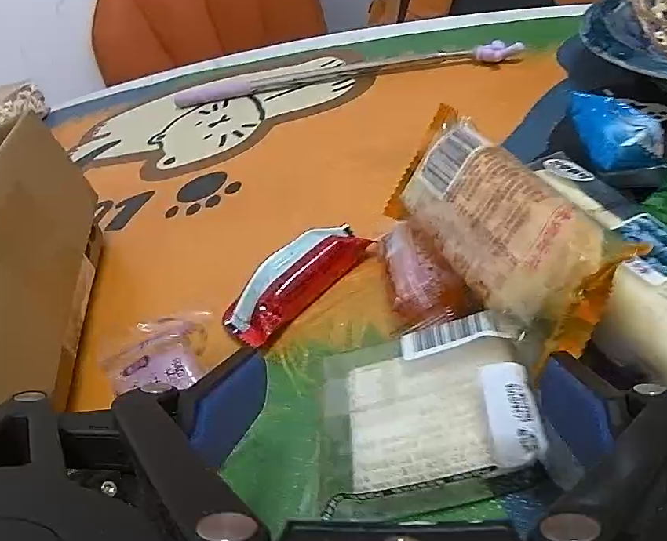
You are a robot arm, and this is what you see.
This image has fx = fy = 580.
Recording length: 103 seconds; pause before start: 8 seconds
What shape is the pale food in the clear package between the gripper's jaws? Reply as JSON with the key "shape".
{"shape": "square"}

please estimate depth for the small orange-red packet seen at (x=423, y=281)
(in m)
0.201

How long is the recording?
103 seconds

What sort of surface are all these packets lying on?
They are on a colourful tabletop with a cartoon animal and a paw print on it.

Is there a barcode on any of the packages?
Yes, there is.

